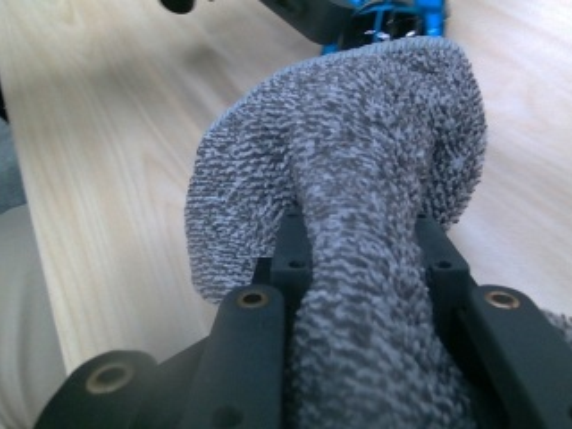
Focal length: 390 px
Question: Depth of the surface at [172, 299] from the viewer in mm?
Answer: 181 millimetres

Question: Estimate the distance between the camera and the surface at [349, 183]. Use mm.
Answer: 80 millimetres

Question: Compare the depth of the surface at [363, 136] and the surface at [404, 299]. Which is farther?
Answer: the surface at [363, 136]

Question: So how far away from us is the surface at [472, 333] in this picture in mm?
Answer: 64 millimetres

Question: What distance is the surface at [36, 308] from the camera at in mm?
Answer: 302 millimetres

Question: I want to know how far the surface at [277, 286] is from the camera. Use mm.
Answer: 73 millimetres

